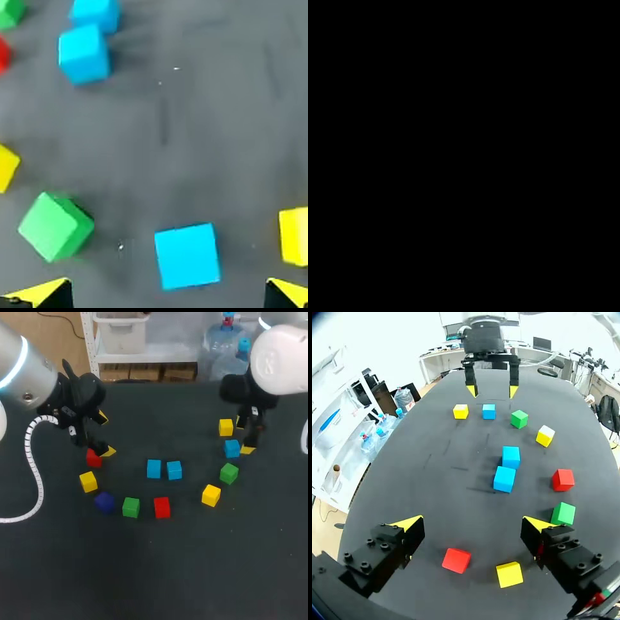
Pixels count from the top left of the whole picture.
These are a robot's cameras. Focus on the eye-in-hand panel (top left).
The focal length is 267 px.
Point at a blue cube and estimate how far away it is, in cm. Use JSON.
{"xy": [189, 255], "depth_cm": 13.0}
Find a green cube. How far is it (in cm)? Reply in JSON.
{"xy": [58, 224], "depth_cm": 13.5}
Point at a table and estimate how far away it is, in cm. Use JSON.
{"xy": [296, 86], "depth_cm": 17.4}
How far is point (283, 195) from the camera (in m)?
0.163
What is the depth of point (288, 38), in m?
0.180
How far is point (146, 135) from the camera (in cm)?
17.2
